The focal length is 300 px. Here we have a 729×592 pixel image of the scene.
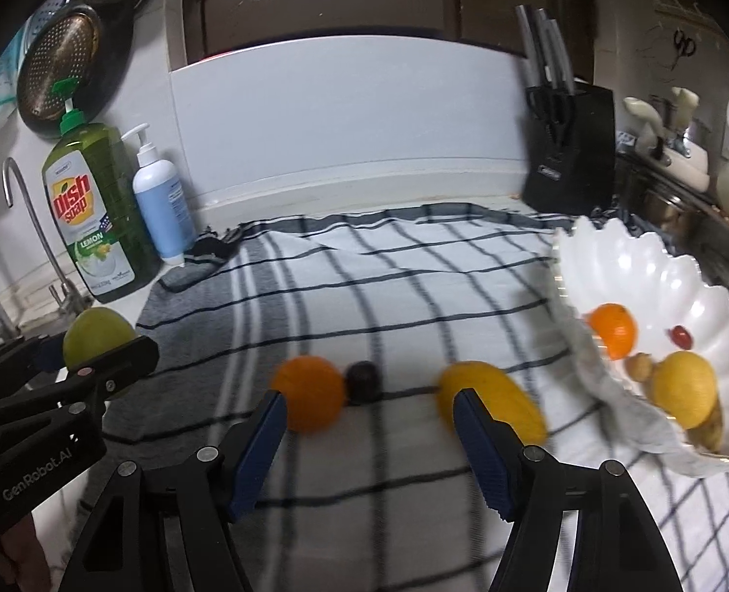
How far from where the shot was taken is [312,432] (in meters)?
0.170

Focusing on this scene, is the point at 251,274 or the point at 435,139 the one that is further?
the point at 435,139

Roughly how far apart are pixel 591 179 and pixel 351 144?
0.364m

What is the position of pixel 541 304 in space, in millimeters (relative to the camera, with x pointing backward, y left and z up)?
(-247, -165, -6)

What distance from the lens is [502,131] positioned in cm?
39.7

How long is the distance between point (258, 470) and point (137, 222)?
1.154 feet

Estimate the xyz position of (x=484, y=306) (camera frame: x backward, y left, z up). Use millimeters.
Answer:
(-249, -104, -9)

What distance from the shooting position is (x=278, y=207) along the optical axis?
0.389 metres

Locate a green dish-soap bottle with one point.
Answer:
(94, 222)

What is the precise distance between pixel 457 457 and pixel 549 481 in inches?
4.56

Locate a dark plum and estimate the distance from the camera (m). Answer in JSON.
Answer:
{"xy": [364, 382], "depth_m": 0.175}

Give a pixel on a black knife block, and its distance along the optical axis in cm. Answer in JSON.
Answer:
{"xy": [571, 153], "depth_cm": 31.9}

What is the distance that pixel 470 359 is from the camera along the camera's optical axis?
0.207m

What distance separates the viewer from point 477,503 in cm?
12.7

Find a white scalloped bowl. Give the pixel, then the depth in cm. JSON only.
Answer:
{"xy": [625, 266], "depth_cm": 23.7}

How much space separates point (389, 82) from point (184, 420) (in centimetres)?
43.3

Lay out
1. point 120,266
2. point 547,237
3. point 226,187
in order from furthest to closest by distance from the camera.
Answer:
1. point 226,187
2. point 547,237
3. point 120,266

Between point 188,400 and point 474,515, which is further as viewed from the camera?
point 188,400

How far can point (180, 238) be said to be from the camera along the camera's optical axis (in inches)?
12.81

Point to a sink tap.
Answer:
(40, 236)

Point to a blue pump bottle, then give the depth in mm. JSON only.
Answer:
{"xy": [163, 202], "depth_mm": 286}

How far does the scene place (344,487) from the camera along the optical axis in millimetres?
142

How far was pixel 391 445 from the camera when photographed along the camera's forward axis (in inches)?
6.35
